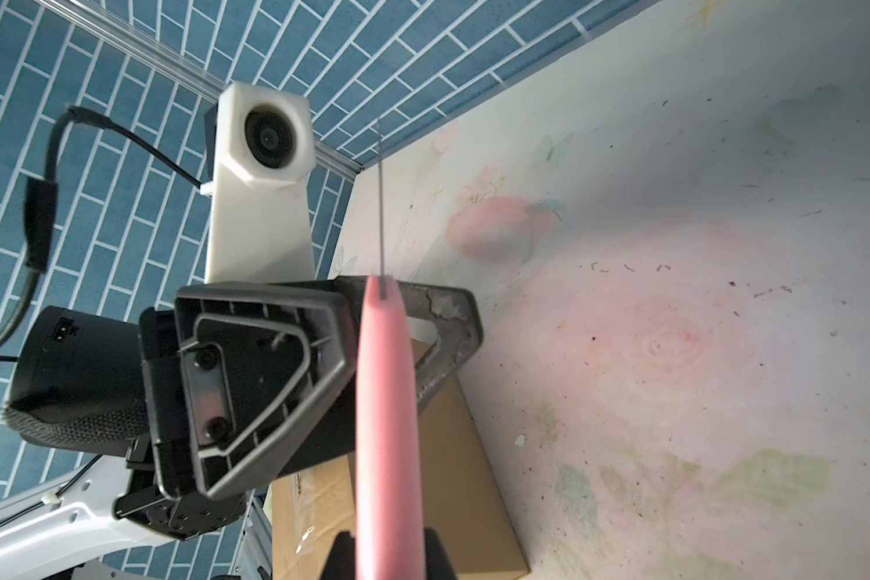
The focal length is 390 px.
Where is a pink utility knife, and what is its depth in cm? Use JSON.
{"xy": [389, 488], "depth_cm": 6.5}
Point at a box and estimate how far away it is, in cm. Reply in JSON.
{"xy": [323, 510], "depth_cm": 28.5}
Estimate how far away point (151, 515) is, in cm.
22.7
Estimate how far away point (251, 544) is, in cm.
79.6
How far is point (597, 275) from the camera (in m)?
0.344
